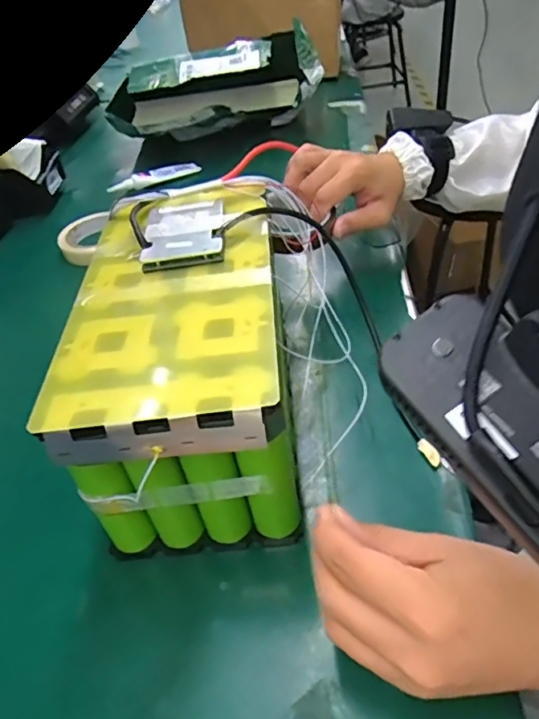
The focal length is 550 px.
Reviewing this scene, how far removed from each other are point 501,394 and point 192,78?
78.5 cm

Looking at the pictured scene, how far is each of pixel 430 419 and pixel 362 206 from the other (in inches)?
16.36

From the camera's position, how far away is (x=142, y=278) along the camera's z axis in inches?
15.38

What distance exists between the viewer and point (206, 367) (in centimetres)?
31.5

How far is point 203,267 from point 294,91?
1.935ft

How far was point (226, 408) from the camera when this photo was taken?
28.9 cm

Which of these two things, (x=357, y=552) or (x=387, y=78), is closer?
(x=357, y=552)

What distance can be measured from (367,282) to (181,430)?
35.3cm

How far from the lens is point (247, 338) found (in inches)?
13.00

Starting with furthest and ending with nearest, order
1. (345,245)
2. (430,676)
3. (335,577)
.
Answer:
(345,245) > (335,577) > (430,676)

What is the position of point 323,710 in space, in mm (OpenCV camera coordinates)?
(30, 196, 306)

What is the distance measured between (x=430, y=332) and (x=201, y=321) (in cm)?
17.0

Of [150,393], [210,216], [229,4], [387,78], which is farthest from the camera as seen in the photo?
[387,78]

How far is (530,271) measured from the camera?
0.191 meters

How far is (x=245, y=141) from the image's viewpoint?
3.059 feet

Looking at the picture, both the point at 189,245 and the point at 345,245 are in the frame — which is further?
the point at 345,245

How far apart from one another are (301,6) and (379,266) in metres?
0.634

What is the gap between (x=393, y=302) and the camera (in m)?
0.562

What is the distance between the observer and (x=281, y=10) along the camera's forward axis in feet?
3.207

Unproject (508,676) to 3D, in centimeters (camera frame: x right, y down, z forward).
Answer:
(11.1, 14.7, 25.3)

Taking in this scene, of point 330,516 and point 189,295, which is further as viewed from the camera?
point 189,295

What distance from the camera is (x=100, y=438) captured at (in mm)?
295

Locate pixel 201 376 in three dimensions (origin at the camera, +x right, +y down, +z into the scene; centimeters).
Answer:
(-3.9, 1.0, 30.9)
